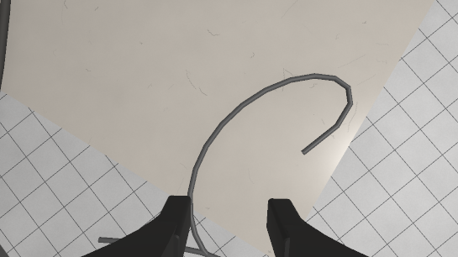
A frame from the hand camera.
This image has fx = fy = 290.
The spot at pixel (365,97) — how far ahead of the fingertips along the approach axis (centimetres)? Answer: Still 8.2 cm.
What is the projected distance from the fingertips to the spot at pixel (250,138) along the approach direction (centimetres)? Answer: About 7.8 cm along the axis.
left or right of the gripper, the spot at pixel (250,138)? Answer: Going by the photo, right.
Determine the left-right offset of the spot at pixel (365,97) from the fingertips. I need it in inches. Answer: Best guess: 3.8 in to the right.
